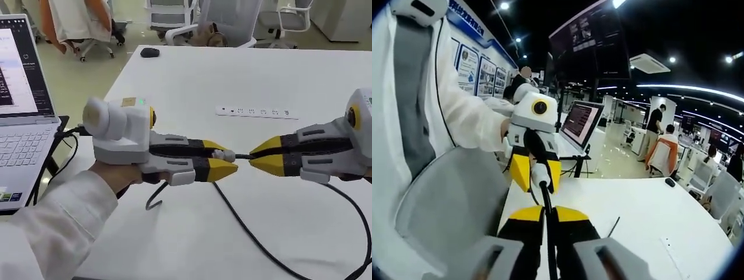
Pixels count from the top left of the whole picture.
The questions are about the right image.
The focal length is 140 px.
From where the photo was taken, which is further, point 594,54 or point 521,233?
point 594,54

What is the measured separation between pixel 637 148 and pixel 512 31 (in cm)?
469.5

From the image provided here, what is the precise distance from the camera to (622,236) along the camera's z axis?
33.8cm

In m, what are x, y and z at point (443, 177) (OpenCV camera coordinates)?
(-0.262, 0.084, 0.221)

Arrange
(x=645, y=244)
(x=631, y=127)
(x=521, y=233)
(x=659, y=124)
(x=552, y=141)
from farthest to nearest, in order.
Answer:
(x=631, y=127)
(x=659, y=124)
(x=645, y=244)
(x=552, y=141)
(x=521, y=233)

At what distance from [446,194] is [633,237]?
57.5 cm

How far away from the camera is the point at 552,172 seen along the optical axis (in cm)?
19.1

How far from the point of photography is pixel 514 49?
307.4 centimetres

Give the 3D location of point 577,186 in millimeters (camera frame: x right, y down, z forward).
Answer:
(94, 221, 614)

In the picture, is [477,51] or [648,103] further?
[648,103]

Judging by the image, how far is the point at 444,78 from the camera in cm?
24.4

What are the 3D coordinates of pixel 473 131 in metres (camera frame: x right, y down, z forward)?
(-0.214, -0.023, 0.297)

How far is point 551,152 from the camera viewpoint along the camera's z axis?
8.68 inches

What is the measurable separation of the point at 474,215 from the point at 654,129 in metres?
3.774

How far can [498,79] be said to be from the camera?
9.506 ft

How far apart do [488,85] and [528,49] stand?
6.061ft

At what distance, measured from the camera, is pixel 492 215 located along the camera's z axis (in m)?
0.354

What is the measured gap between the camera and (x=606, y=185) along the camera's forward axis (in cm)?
65.3

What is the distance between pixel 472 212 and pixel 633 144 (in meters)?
4.684

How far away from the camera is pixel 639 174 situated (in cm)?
255.4

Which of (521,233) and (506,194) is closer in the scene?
(521,233)

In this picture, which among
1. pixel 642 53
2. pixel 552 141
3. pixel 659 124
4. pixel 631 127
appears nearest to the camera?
pixel 552 141

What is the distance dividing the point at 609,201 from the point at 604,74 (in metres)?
0.547
